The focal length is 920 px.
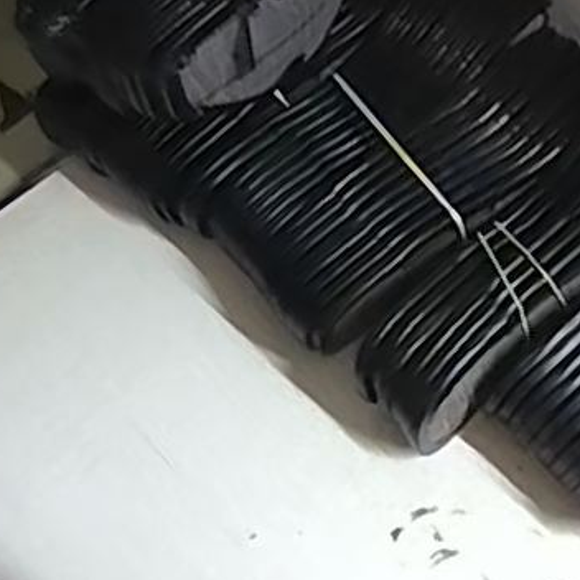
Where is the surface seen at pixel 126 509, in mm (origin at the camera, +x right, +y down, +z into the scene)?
(-89, 119, 508)

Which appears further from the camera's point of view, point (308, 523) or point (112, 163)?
point (112, 163)

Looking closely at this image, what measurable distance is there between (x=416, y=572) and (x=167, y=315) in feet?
0.681

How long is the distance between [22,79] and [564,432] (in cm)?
47.5

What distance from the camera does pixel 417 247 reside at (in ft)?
1.652

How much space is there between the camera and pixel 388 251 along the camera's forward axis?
0.504 meters

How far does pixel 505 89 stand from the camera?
518 millimetres

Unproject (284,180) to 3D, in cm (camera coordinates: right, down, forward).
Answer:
(-0.3, -6.3, 53.1)

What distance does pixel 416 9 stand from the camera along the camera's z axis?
1.812 ft

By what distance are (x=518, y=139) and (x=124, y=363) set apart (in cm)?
26.1

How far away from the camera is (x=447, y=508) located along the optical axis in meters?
0.492

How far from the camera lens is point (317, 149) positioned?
0.536m

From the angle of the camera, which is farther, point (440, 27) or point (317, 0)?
point (440, 27)

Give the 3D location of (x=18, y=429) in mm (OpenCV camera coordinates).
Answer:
(-155, 79, 533)

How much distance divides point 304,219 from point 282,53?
3.65 inches

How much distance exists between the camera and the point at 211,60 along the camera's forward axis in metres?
0.462

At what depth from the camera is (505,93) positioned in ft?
1.695

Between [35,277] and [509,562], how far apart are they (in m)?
0.324

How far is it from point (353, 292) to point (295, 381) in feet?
0.244

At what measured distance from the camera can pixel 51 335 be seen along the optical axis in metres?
0.563
